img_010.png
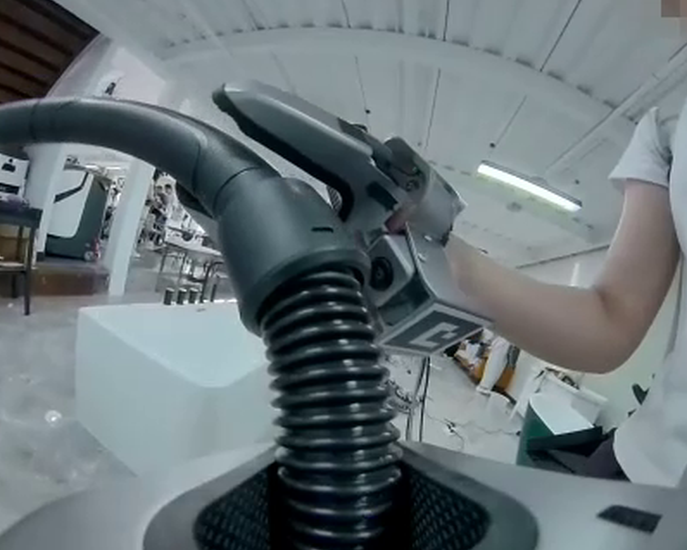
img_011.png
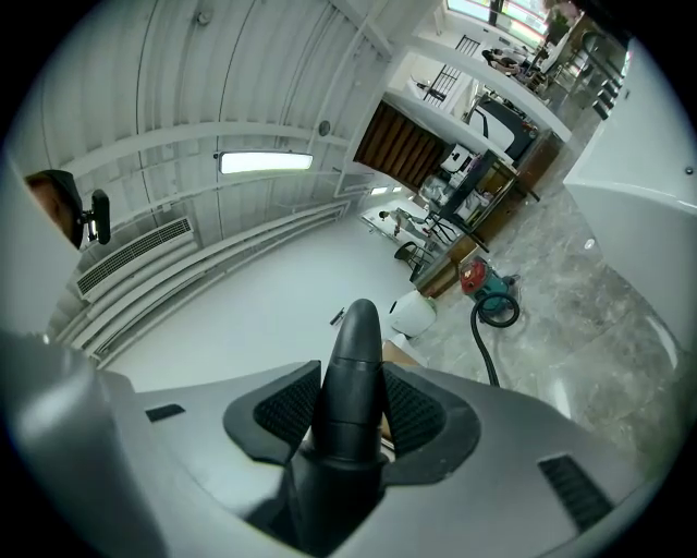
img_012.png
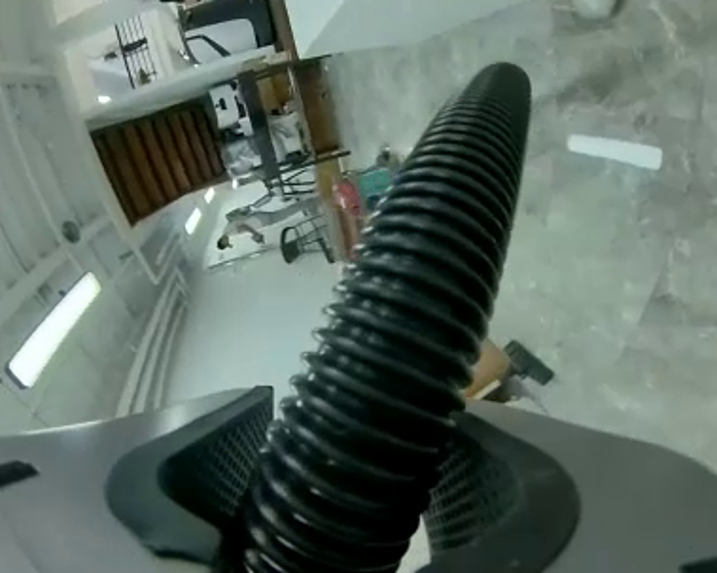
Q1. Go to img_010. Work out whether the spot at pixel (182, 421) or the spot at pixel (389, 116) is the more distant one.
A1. spot at pixel (389, 116)

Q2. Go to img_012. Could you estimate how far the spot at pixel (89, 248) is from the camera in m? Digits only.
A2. 2.24

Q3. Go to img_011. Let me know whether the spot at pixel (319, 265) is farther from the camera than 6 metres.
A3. No

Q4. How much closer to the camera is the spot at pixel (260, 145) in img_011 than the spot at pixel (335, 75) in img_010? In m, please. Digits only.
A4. 0.94

